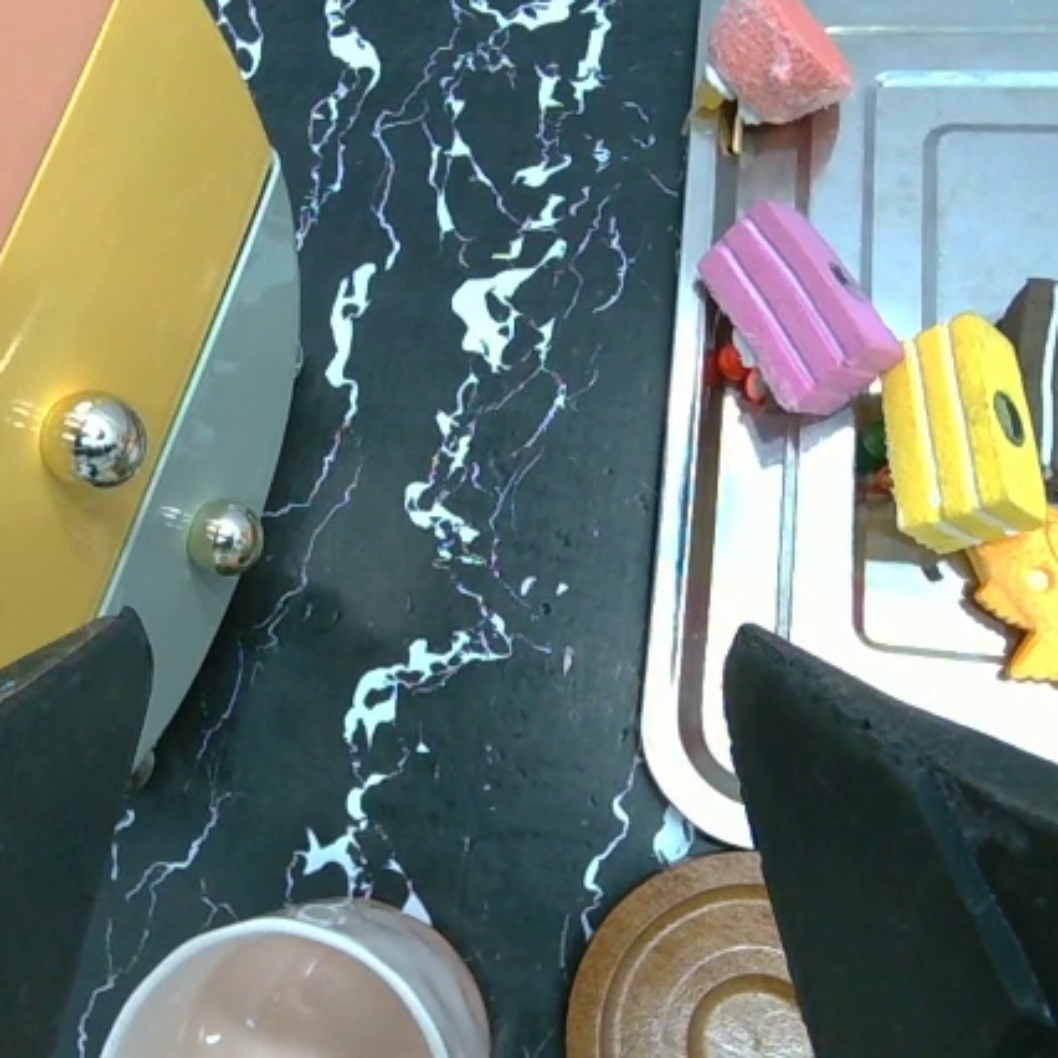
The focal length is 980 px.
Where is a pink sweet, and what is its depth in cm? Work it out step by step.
Pixel: (815, 331)
Edges: (733, 224), (855, 396)
Size in pixels = √((855 − 733)² + (396 − 224)²) = 211 px
Real size ≈ 6.9 cm
Distance from the camera = focal length × real size / size in pixels = 980 × 6.9 / 211 = 32.0 cm
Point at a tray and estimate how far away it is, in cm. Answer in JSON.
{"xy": [1046, 120], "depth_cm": 34.8}
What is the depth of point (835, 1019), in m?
0.106
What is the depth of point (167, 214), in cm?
23.7
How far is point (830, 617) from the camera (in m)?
0.312
